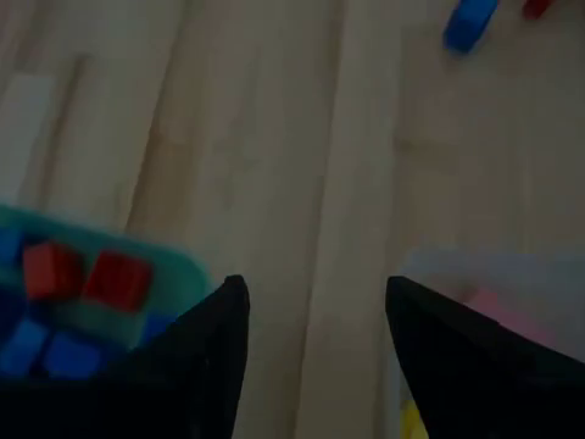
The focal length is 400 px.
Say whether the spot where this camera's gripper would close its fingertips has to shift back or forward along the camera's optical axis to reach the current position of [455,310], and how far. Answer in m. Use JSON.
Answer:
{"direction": "back", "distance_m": 0.029}

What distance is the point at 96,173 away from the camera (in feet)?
0.967

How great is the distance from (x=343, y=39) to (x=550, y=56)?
0.520 ft

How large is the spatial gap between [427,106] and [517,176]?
81 mm

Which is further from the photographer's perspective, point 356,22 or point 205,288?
point 356,22

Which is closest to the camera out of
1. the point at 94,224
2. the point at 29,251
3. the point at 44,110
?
the point at 29,251

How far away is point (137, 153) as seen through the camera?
0.978ft

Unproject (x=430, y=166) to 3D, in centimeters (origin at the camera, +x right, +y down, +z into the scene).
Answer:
(9.8, -3.8, 28.2)

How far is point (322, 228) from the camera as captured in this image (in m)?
0.273

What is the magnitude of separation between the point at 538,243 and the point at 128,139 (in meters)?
0.303

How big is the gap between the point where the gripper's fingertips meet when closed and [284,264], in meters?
0.159

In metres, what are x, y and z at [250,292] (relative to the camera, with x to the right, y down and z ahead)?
(-0.028, 0.049, 0.263)

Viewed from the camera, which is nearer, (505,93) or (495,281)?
(495,281)

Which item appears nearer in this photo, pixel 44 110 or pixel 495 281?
pixel 495 281

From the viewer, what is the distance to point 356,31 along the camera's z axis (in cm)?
31.9

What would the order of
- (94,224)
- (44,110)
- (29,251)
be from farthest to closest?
(44,110) > (94,224) > (29,251)

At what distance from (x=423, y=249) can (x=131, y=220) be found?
0.206 meters

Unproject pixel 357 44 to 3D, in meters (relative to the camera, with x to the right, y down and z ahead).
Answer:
(0.052, -0.139, 0.315)

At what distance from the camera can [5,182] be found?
29.7 cm

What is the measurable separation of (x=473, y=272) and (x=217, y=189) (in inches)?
7.25

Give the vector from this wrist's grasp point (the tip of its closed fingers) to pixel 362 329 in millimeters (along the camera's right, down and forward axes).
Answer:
(37, 51, 143)

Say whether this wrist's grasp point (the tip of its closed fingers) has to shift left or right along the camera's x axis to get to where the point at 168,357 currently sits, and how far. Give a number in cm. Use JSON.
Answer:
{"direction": "left", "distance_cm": 2.7}

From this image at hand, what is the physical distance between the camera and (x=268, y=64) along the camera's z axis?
0.314 meters

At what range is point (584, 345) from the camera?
243 mm

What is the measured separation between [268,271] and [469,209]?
0.473ft

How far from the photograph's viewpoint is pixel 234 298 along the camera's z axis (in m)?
0.084

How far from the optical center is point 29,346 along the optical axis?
22.8 centimetres
